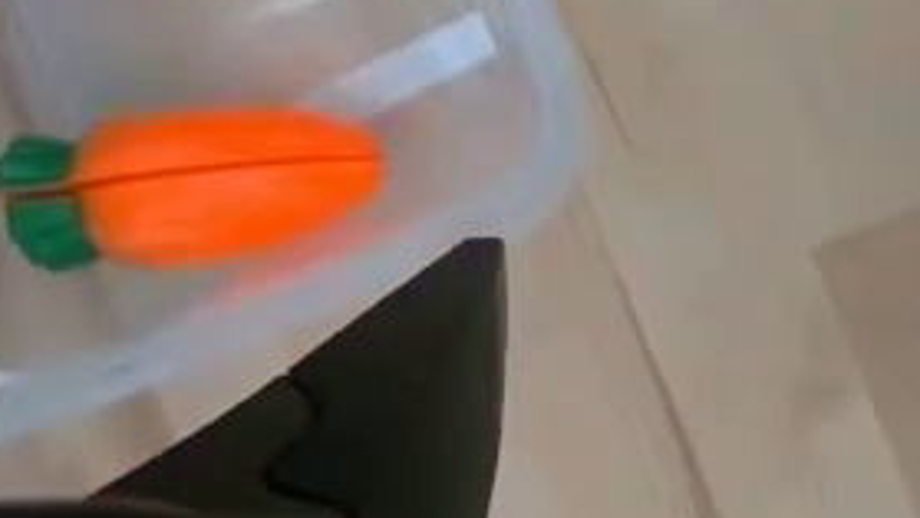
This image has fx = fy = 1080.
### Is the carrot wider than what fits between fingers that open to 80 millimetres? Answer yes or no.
No

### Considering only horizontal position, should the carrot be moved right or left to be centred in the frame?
right

